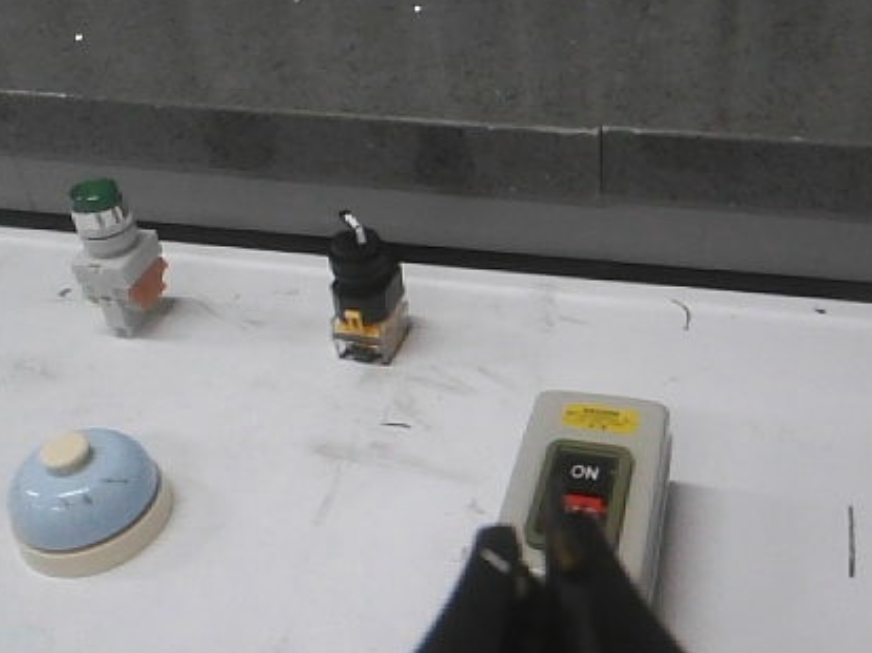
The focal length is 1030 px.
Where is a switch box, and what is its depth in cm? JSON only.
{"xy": [592, 458], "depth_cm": 38.9}
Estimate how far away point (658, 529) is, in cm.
39.2
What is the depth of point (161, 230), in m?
0.630
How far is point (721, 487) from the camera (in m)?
0.446
